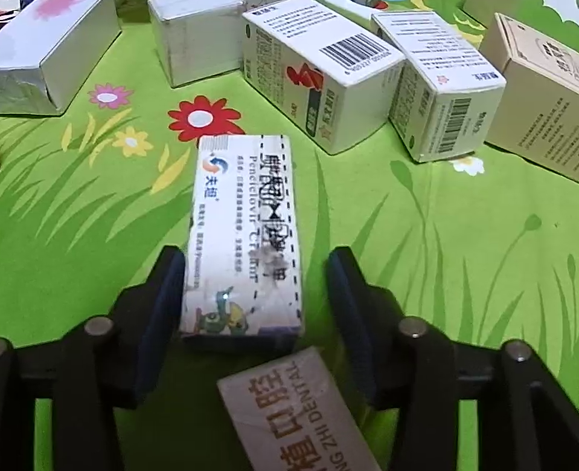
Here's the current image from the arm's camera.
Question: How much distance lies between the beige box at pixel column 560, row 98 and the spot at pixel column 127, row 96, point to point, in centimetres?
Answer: 21.8 cm.

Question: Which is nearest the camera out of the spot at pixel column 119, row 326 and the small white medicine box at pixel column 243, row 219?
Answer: The spot at pixel column 119, row 326.

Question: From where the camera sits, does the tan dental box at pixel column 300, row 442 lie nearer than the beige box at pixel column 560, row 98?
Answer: Yes.

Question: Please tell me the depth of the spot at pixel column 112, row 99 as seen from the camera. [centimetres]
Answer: 16.9 cm.

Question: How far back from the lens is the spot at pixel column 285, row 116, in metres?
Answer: 0.171 m.

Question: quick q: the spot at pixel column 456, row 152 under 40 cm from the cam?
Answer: Yes.

